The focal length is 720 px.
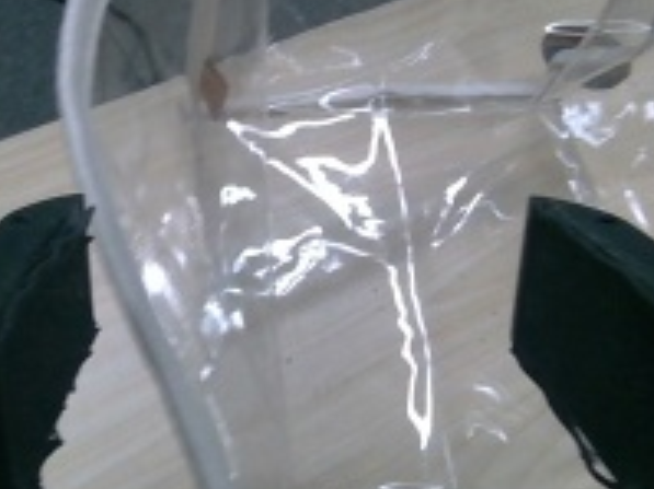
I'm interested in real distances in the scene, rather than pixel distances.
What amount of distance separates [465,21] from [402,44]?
4.4 centimetres

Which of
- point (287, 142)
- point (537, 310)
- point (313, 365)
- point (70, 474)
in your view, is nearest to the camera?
point (537, 310)

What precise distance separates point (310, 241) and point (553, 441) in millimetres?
134

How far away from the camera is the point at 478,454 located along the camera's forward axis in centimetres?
30.3

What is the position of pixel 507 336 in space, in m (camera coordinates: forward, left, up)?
(0.330, -0.079, -0.040)

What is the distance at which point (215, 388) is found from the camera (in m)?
0.299

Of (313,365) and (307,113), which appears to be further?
(307,113)

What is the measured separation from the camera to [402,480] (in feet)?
0.964

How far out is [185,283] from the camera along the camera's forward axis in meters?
0.320

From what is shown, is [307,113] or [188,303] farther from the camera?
[307,113]

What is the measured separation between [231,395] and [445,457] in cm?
9.0

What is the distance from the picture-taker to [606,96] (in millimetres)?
407

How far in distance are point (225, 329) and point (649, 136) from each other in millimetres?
249

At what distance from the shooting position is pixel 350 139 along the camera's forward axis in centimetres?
37.0

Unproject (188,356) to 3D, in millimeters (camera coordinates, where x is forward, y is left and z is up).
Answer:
(303, 60, -48)

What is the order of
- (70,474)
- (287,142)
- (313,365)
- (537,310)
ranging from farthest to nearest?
(287,142)
(313,365)
(70,474)
(537,310)

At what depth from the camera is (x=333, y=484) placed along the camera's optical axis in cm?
28.9

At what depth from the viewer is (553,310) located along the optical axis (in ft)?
0.322

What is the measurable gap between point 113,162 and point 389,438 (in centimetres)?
18.4

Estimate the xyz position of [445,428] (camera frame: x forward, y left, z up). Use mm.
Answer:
(307, -48, -76)

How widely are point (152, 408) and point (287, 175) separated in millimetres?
131

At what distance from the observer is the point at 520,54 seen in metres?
0.415
